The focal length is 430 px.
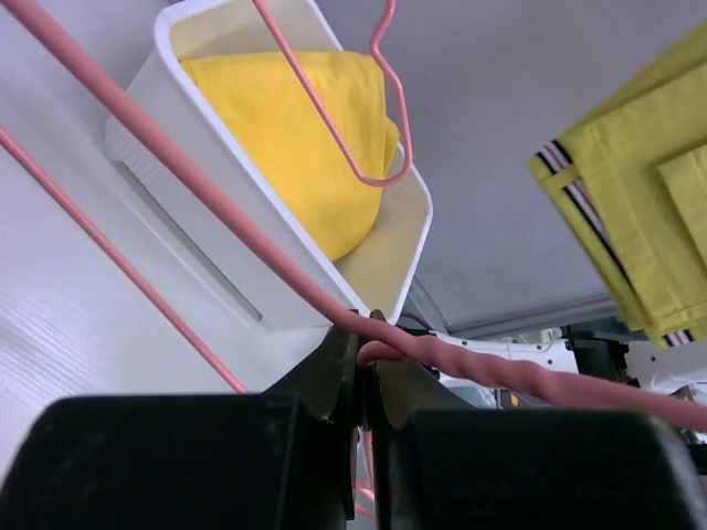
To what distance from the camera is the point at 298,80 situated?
0.475 m

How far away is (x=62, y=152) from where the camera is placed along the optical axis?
39.5 cm

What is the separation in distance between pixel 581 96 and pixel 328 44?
13.18 inches

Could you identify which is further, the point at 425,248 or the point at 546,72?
the point at 425,248

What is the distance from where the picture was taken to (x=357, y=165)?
547 mm

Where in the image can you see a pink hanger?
(214,200)

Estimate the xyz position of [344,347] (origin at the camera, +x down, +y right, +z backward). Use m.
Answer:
(0.021, -0.004, -0.109)

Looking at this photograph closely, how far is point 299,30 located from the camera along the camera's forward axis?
0.522 m

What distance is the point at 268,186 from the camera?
36.1 cm

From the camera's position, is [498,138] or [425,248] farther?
[425,248]

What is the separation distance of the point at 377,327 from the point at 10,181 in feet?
1.276

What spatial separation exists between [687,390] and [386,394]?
0.552m

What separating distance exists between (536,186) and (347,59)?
0.347 m

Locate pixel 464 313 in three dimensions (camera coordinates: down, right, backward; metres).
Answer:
(0.098, 0.218, -0.892)

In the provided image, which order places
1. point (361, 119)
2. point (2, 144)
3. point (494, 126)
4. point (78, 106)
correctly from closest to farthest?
point (2, 144)
point (78, 106)
point (361, 119)
point (494, 126)

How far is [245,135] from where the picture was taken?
0.459 m

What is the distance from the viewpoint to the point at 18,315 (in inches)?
13.24

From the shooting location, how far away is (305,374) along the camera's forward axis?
9.1 cm
